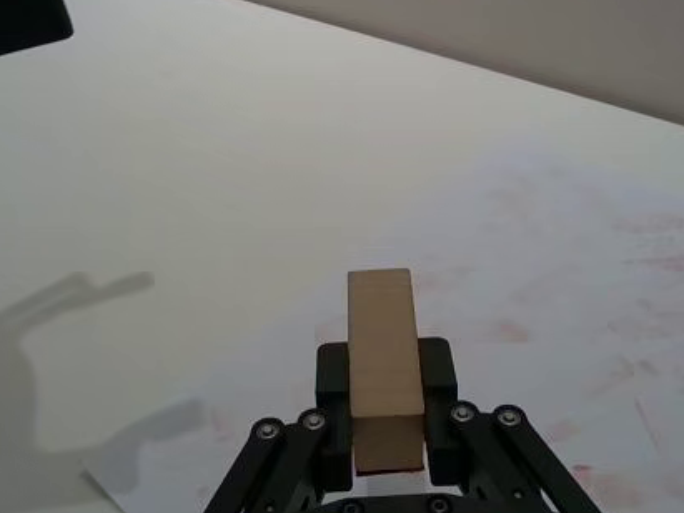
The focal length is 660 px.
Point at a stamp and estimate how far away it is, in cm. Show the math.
Location: (385, 357)
Edges: (379, 271), (392, 472)
Size in pixels = √((392 - 379)² + (472 - 271)²) = 201 px
Physical size ≈ 5.2 cm
Depth = focal length × physical size / size in pixels = 660 × 5.2 / 201 = 17.1 cm
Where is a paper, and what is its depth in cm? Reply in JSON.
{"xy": [634, 293], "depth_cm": 30.7}
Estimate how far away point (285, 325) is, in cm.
29.1
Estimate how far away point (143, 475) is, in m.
0.23
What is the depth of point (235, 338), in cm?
28.4
